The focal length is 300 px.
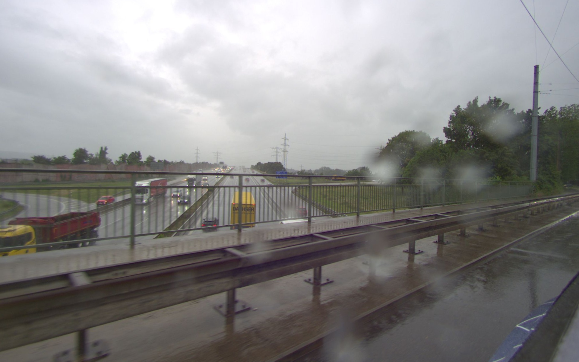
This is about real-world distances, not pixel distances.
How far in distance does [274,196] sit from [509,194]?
2188 centimetres

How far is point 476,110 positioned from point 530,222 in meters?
29.6

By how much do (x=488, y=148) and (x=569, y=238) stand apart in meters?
30.3

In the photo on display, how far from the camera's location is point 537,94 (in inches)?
1178

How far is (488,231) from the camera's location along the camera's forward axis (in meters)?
7.98

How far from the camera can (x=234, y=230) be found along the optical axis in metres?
30.7

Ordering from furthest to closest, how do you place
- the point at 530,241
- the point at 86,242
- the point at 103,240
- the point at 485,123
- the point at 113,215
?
the point at 485,123
the point at 103,240
the point at 86,242
the point at 530,241
the point at 113,215

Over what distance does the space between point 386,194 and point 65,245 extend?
2583 centimetres

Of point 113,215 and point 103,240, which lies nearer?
point 113,215

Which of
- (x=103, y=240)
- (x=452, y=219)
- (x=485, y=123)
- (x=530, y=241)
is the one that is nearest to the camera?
(x=452, y=219)

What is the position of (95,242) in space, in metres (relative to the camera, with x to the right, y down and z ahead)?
(-18.54, 6.11, 29.23)

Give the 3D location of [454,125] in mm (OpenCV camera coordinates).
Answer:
(19389, -5697, 34377)

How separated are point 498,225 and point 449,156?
29.3 metres

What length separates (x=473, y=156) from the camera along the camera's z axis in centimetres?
3134

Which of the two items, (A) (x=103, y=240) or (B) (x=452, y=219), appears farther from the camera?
(A) (x=103, y=240)

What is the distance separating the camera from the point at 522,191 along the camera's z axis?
2456 cm

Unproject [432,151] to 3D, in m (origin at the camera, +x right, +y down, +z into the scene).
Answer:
(32.34, -5.46, 66.00)

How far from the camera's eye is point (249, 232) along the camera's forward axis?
31046mm

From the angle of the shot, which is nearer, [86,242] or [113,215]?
[113,215]

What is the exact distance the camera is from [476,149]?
31.7m

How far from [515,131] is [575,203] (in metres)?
17.7

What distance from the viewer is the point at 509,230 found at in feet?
26.7

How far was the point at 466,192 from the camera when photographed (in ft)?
53.9
